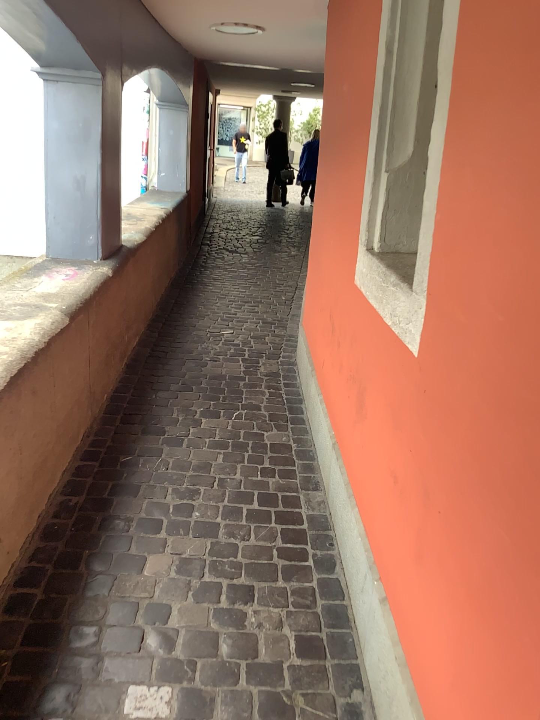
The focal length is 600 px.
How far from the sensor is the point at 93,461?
2391mm

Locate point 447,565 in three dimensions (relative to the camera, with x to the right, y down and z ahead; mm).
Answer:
(331, 396, 1113)

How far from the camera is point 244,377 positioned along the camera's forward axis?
3316 mm

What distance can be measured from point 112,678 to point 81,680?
74 millimetres

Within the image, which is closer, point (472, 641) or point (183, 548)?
point (472, 641)

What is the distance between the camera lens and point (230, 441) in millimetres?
2627

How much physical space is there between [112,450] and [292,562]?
37.4 inches

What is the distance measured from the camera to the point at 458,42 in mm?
1153

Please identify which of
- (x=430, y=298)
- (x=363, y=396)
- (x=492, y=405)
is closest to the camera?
(x=492, y=405)

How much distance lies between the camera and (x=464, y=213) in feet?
3.67

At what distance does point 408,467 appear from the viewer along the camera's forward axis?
1.40m

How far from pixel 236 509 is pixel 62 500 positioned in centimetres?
62

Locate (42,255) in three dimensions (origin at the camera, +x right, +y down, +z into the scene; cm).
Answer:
(-110, -47, 291)

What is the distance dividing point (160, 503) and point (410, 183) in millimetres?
1397

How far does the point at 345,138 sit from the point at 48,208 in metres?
1.49

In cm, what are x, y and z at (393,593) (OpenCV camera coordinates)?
(30, 58, 143)

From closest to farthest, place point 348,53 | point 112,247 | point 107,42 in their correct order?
point 348,53 < point 107,42 < point 112,247

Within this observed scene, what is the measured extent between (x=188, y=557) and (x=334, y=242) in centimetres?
167

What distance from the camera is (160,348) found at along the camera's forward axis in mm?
3621

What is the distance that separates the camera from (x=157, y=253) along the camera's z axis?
4227 millimetres

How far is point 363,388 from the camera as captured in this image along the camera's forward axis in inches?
76.1

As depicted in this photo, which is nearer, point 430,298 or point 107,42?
point 430,298

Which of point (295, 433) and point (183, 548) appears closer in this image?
point (183, 548)
